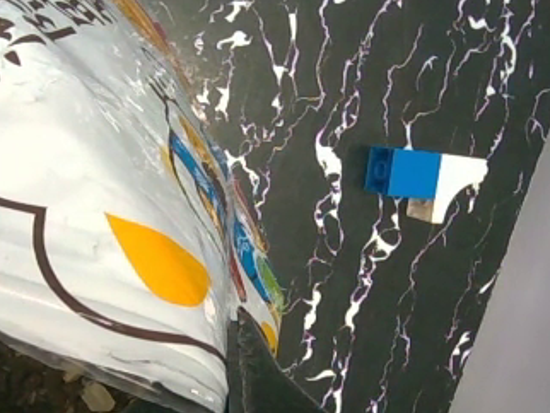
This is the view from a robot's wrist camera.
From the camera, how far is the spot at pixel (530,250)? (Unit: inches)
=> Around 21.7 inches.
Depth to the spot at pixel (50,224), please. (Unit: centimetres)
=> Around 11.0 centimetres.
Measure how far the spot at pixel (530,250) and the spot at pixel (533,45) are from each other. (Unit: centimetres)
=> Around 16.0 centimetres.
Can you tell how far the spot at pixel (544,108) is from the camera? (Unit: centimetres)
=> Around 54.0 centimetres.
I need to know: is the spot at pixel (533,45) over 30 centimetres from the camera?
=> Yes.
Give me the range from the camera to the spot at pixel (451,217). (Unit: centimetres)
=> Around 52.1 centimetres.
